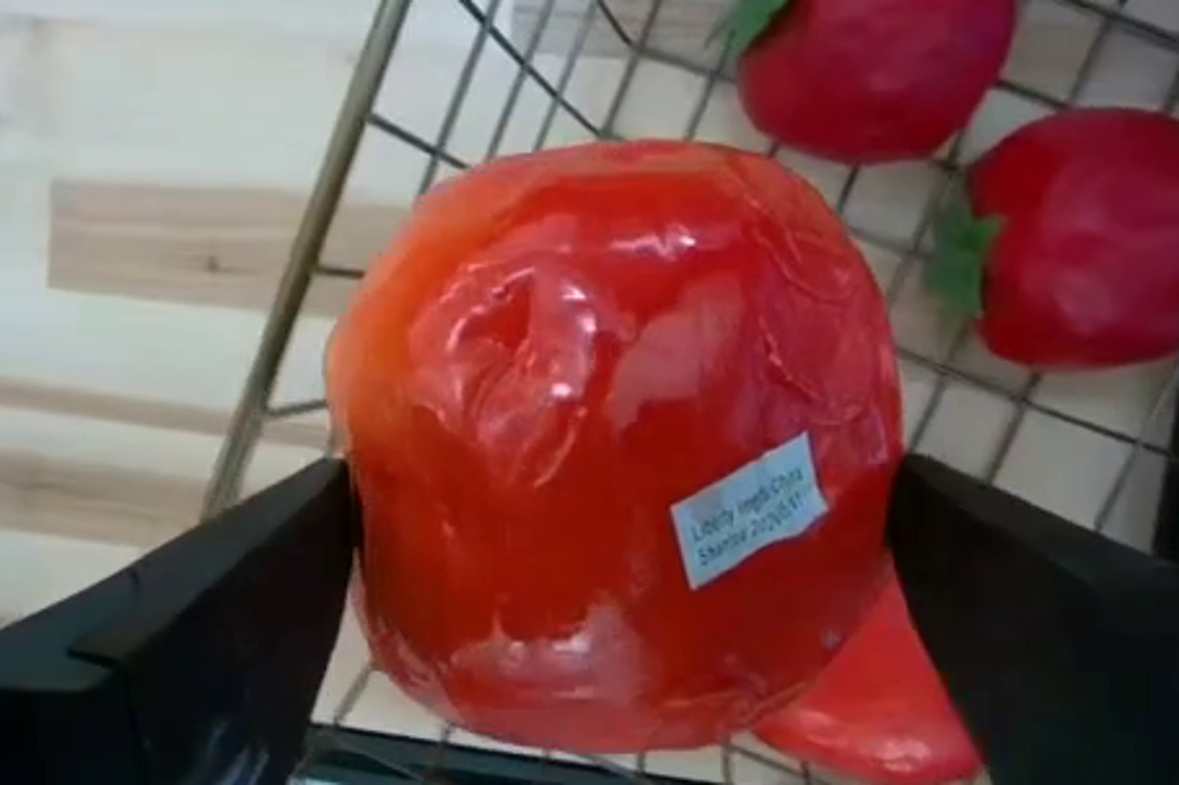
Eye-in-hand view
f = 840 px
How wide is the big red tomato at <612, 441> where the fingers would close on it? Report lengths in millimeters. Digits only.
66
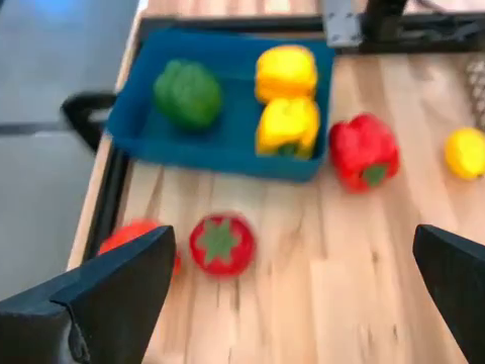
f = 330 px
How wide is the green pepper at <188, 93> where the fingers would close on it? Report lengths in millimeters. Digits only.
83
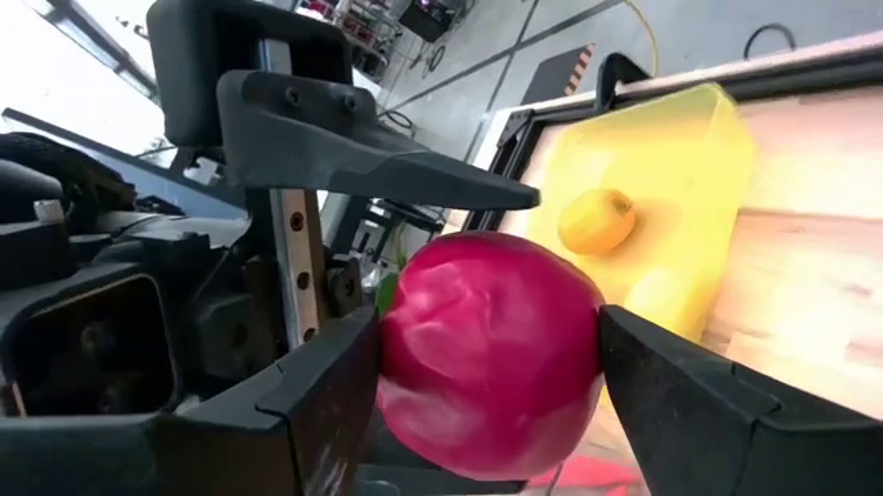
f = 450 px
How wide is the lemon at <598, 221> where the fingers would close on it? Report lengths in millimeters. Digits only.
76
